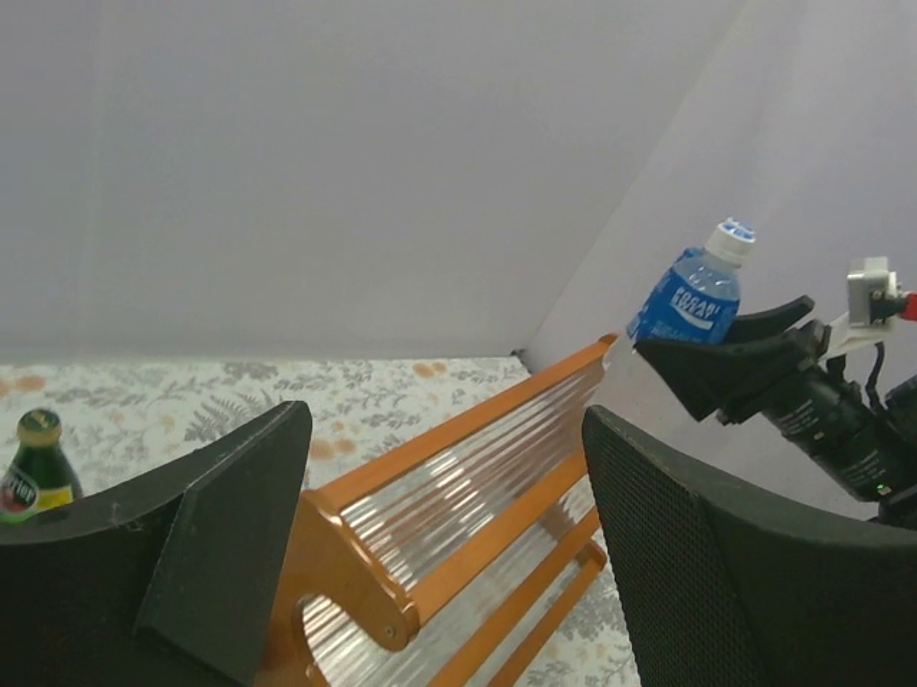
what depth is the blue label at x=679, y=314 at
In centimeters, please. Reply in plain English.
44.3 cm or so.
Is the gripper to the left of the blue label at x=679, y=314 in the image?
Yes
